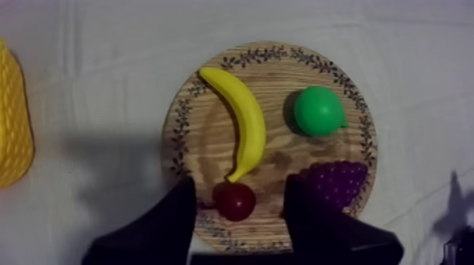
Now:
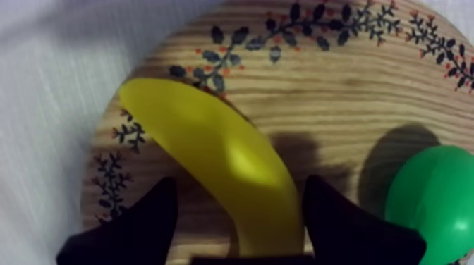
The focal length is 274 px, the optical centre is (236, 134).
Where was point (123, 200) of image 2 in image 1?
[187, 118]
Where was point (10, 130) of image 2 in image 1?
[129, 94]
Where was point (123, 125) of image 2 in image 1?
[192, 87]
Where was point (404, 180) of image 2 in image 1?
[296, 99]
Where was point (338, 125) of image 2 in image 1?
[269, 90]
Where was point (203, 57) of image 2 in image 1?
[221, 65]
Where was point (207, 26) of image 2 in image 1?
[222, 56]
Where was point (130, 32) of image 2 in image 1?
[193, 59]
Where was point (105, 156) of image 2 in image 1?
[183, 99]
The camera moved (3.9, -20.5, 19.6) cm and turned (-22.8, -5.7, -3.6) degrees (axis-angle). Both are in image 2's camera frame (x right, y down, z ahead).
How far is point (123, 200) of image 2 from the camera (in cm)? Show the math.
Match in image 1: (187, 118)
Lens distortion: too large to triangulate
Depth ≈ 14.2 cm
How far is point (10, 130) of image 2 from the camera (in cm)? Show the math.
Match in image 1: (129, 94)
Lens distortion: too large to triangulate
Depth ≈ 13.5 cm
